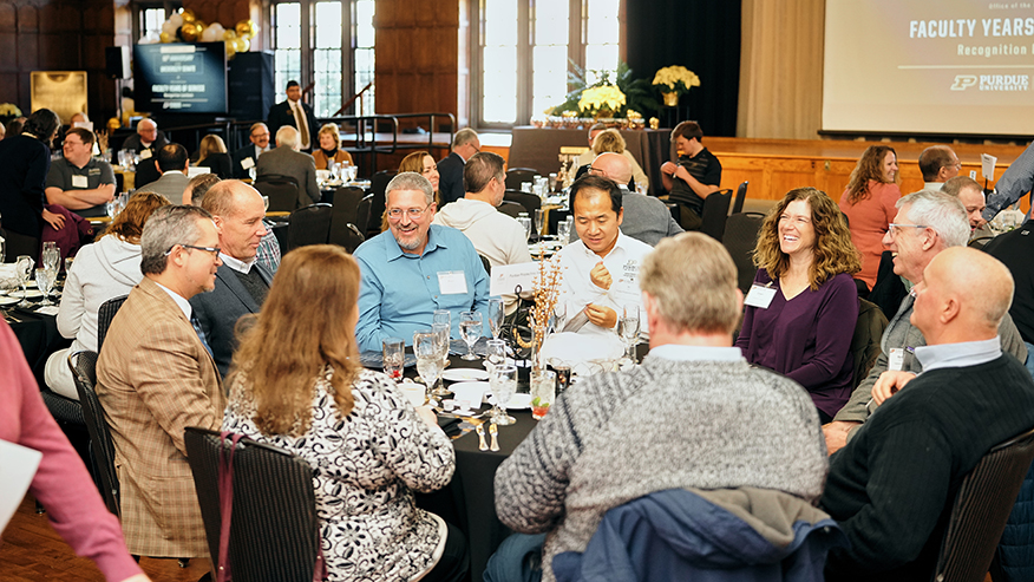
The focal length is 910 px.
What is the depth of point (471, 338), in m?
3.18
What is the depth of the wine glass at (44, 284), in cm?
434.0
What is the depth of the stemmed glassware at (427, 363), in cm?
272.1
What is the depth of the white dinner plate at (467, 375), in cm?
304.7
